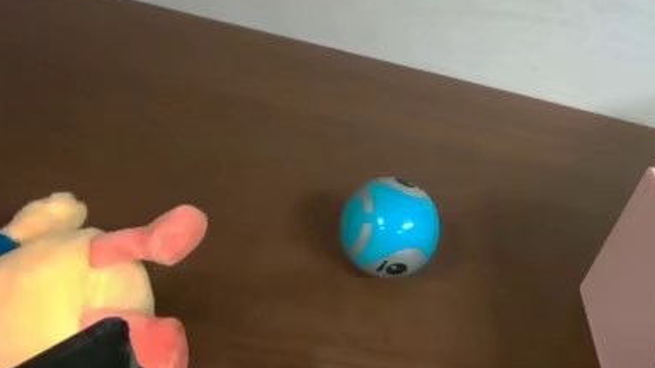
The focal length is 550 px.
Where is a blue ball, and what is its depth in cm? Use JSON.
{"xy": [390, 213], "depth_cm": 31.1}
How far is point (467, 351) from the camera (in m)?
0.31
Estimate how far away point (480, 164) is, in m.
0.48
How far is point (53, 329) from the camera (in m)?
0.21
